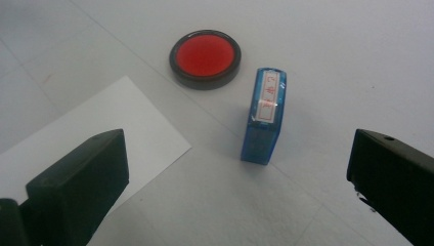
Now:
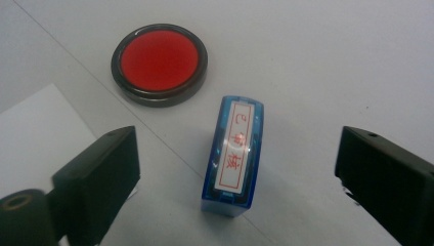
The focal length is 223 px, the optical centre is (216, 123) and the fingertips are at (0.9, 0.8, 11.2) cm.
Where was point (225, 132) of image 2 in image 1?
[260, 89]
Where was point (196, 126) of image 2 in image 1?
[234, 103]
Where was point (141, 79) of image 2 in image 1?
[192, 68]
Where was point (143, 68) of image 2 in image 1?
[194, 60]
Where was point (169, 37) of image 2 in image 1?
[212, 39]
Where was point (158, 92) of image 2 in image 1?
[204, 77]
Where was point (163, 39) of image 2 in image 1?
[207, 40]
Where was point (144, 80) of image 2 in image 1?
[194, 69]
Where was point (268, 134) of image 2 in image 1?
[289, 108]
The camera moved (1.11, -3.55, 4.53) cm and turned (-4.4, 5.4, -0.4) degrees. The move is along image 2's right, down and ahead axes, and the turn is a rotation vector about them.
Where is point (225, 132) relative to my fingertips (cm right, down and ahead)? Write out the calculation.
In image 1: (260, 89)
Lens distortion: small
Corrected for the turn = (260, 89) rotated by (4.4, -5.4, 0.4) degrees = (239, 72)
Shift in y = 72 - 132 = -60 px
Pixels from centre = 72 - 123 = -51 px
Depth = (focal length * move down - pixels from centre * move ahead) / shift = (223 * (-3.55) - (-51) * 4.53) / (-60) = (-791.65 - (-231.03)) / (-60) = -560.62 / (-60) = 9.3 cm
Right of the camera = (x - centre x) * depth / focal length = (225 - 216) * 9.3 / 223 = 0.4 cm
Down from the camera = (y - centre y) * depth / focal length = (132 - 123) * 9.3 / 223 = 0.4 cm
Offset = (right, down, depth) - fingertips = (0.4, 0.4, 9.3) - (0.9, 0.8, 11.2) = (-0.5, -0.4, -1.9) cm
Between the fingers? yes
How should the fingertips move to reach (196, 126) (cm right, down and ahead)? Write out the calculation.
In image 1: (234, 103)
Lens distortion: small
Corrected for the turn = (234, 103) rotated by (4.4, -5.4, 0.4) degrees = (213, 86)
Shift in y = 86 - 126 = -40 px
Pixels from centre = 86 - 123 = -37 px
Depth = (focal length * move down - pixels from centre * move ahead) / shift = (223 * (-3.55) - (-37) * 4.53) / (-40) = (-791.65 - (-167.61)) / (-40) = -624.04 / (-40) = 15.6 cm
Right of the camera = (x - centre x) * depth / focal length = (196 - 216) * 15.6 / 223 = -1.4 cm
Down from the camera = (y - centre y) * depth / focal length = (126 - 123) * 15.6 / 223 = 0.2 cm
Offset = (right, down, depth) - fingertips = (-1.4, 0.2, 15.6) - (0.9, 0.8, 11.2) = (-2.3, -0.6, 4.4) cm
Between the fingers? no
